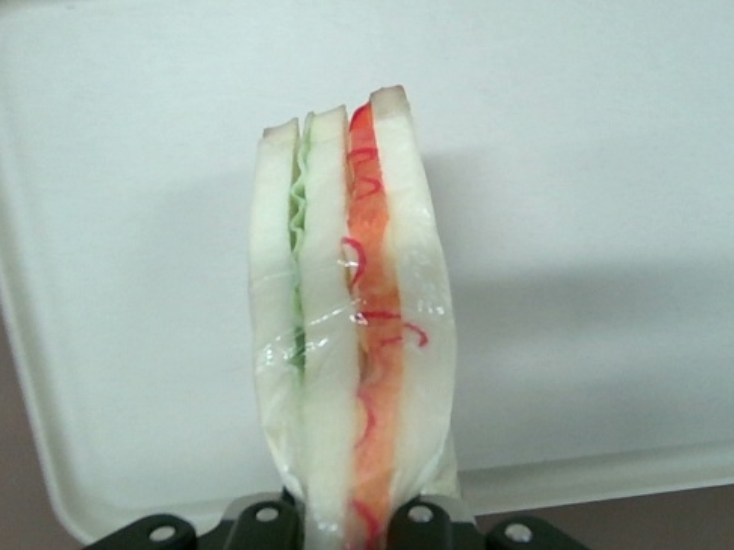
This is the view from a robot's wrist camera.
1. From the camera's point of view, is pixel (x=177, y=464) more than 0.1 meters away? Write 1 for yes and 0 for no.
1
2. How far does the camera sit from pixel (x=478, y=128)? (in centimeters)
The camera is 26.0 centimeters from pixel (x=478, y=128).
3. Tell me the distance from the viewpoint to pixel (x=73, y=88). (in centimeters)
Close to 26.6 centimeters.
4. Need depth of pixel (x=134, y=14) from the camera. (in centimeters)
It's about 25.9 centimeters away.
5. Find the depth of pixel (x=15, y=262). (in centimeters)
28.1 centimeters from the camera.
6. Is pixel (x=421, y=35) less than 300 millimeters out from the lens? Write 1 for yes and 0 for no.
1
